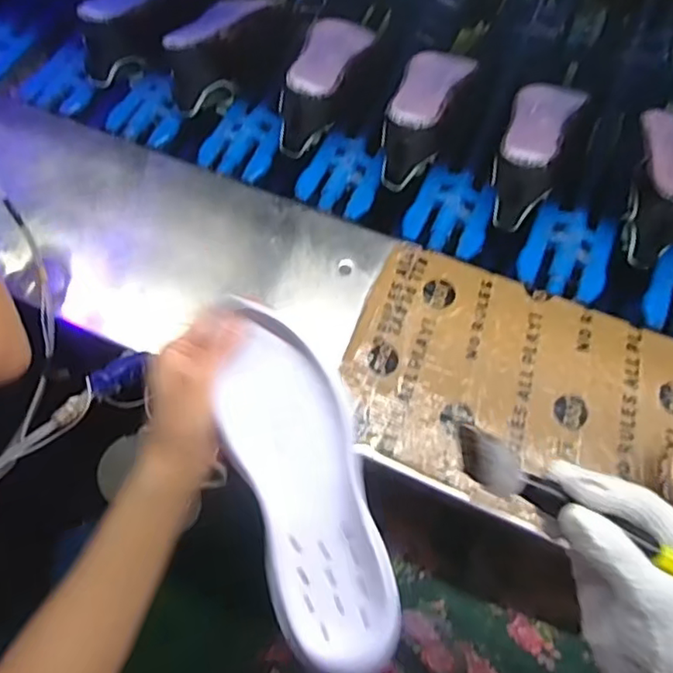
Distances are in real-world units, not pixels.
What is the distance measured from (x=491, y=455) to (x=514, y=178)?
371 mm

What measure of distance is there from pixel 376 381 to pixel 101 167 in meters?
0.417

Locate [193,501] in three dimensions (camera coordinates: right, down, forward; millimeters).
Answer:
(-102, 116, 426)

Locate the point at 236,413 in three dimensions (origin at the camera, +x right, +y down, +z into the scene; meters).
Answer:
(-0.070, 0.054, 0.422)

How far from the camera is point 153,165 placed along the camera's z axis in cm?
70.6

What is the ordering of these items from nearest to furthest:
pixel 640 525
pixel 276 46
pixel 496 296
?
1. pixel 640 525
2. pixel 496 296
3. pixel 276 46

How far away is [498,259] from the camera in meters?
0.710

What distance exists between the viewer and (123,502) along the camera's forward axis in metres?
0.399

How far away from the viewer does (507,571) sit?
70.8cm

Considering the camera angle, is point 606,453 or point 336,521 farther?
point 606,453

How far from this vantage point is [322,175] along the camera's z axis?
2.433 feet

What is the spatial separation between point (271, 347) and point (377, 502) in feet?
1.284

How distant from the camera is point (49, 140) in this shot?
2.376 feet

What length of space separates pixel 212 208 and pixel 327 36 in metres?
0.266

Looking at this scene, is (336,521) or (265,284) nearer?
(336,521)

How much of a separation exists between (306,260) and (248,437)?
28.6 cm

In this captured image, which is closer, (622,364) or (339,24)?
(622,364)

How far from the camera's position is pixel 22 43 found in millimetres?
838

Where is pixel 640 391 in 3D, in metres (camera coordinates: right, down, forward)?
(0.289, 0.052, 0.595)

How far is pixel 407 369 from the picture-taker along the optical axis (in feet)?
1.979

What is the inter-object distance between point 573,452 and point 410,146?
1.173 feet

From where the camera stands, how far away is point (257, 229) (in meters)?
0.677

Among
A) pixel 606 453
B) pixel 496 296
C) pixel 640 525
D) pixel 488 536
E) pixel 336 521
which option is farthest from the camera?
pixel 488 536
